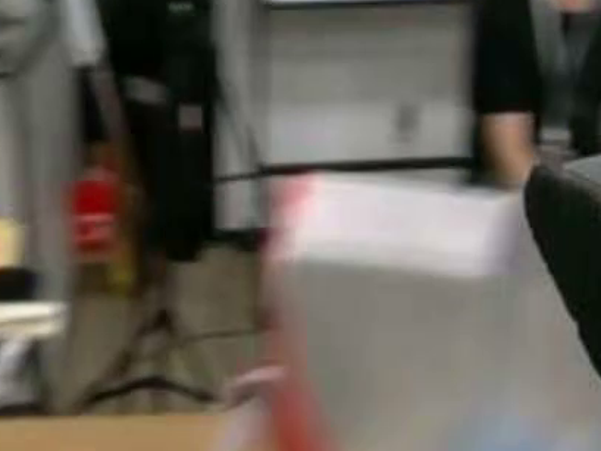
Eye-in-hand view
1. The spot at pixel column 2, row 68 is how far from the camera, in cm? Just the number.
159.2
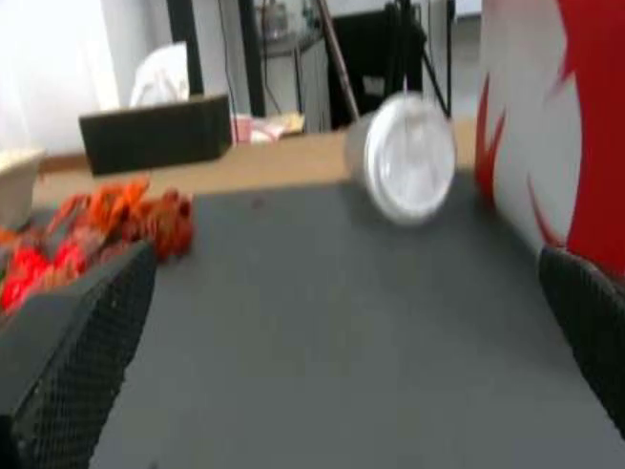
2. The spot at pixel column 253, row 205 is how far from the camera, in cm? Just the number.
54.7
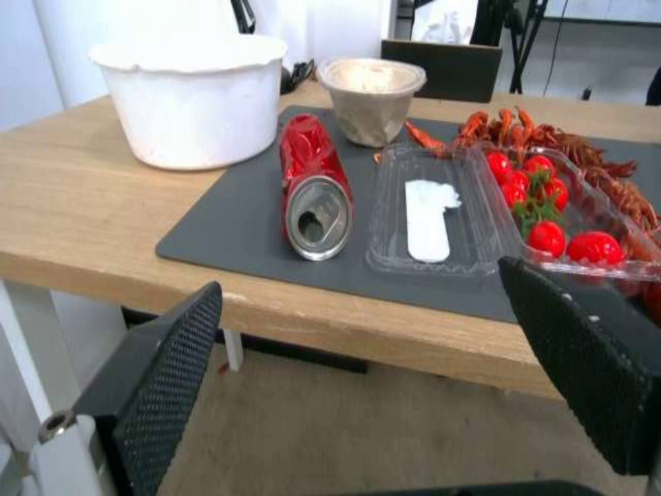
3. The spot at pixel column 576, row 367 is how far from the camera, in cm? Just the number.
8.3
